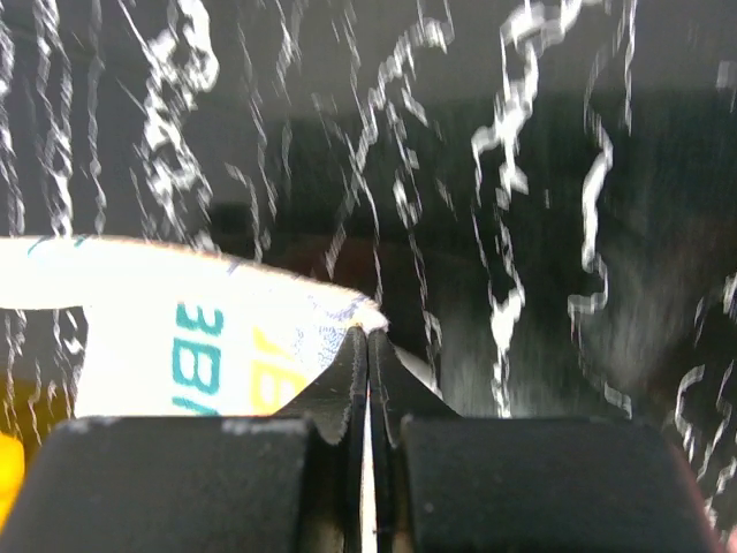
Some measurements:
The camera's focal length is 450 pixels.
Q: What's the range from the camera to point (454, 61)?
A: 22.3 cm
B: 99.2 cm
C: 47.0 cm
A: A: 22.3 cm
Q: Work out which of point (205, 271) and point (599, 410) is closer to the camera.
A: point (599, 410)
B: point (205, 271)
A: B: point (205, 271)
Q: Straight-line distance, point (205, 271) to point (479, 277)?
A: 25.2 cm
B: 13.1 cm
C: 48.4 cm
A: B: 13.1 cm
